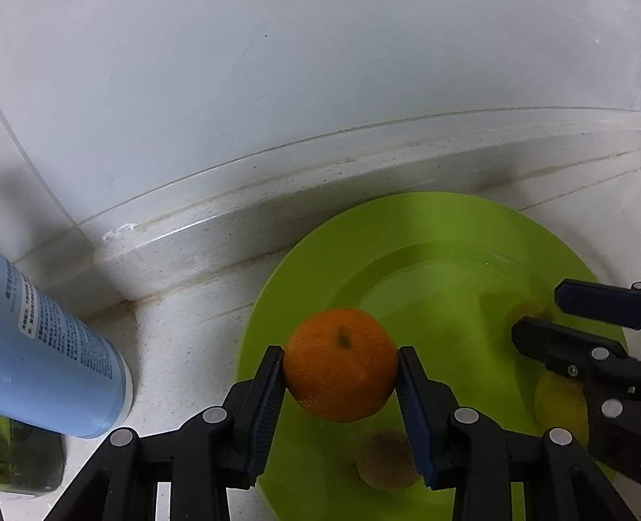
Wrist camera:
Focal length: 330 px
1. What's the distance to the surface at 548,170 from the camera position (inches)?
I'd estimate 9.4 inches.
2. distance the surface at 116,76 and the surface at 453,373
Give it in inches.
Close to 8.1 inches.
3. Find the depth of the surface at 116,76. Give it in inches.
3.8 inches.
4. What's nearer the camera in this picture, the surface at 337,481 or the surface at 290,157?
Should be the surface at 337,481.
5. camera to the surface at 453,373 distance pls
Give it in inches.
The camera is 5.8 inches from the surface at 453,373.
